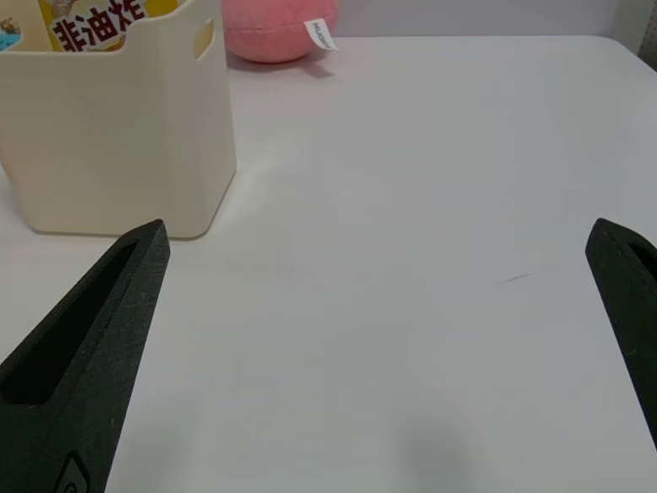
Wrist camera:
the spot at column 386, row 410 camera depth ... 22 cm
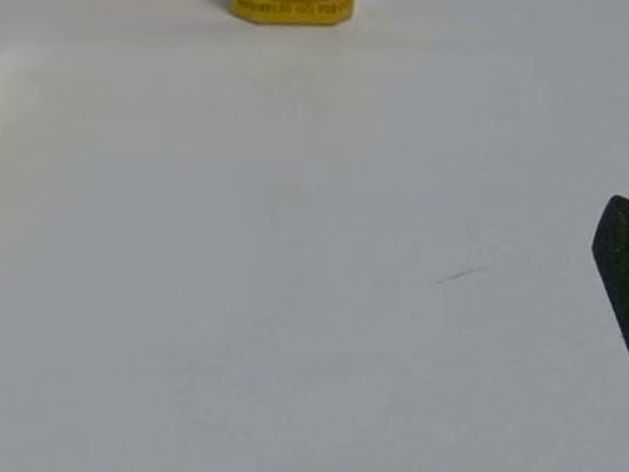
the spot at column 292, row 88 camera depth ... 39 cm
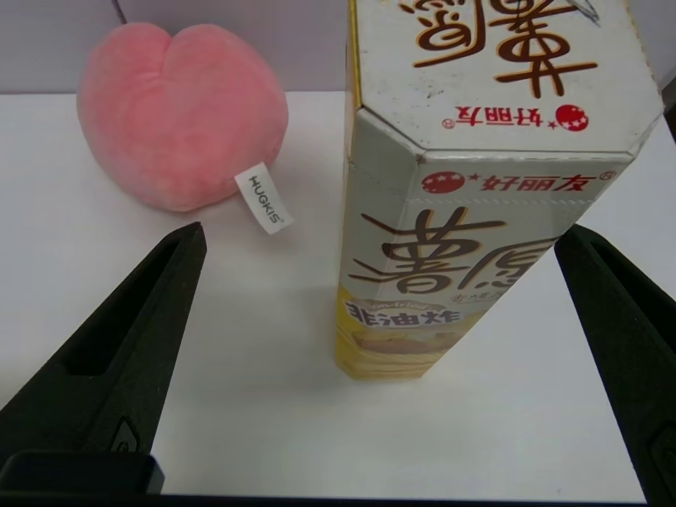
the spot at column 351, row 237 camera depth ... 12 cm
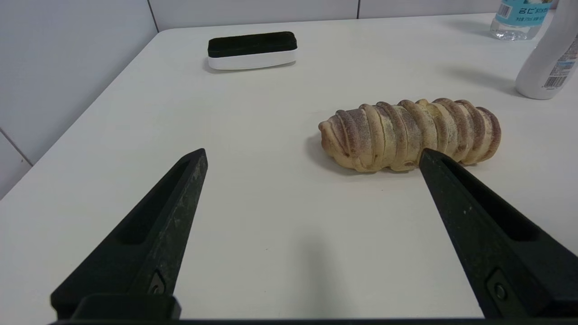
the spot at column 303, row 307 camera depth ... 18 cm
